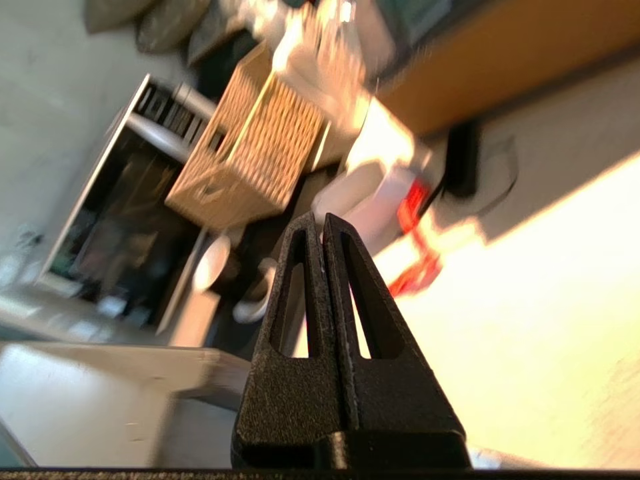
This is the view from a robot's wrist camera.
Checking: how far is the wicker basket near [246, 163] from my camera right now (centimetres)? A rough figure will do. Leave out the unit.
76

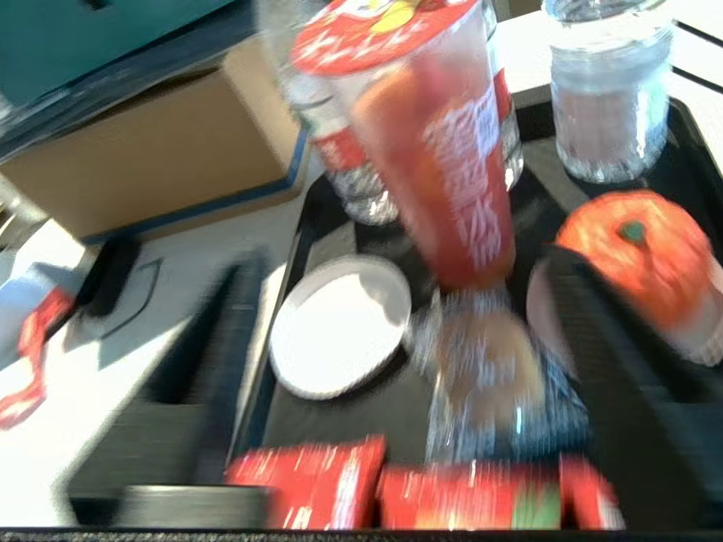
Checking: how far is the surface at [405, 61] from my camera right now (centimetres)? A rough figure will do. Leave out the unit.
19

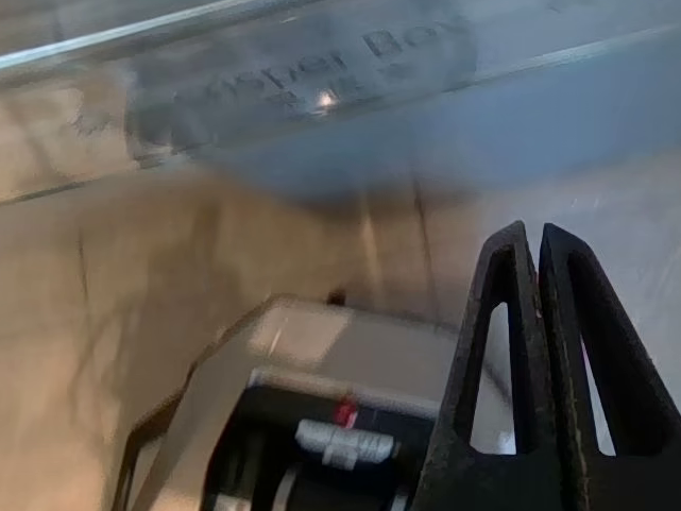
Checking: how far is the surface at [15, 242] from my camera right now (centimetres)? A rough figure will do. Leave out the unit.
136

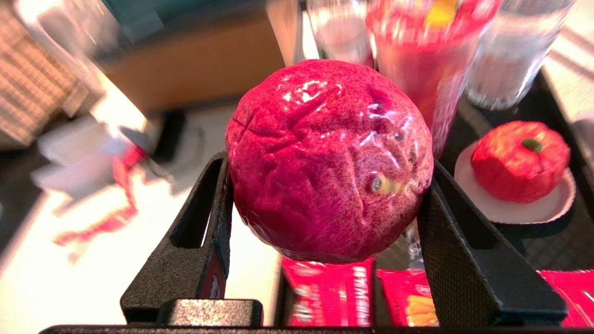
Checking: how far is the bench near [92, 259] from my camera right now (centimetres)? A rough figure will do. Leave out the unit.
42

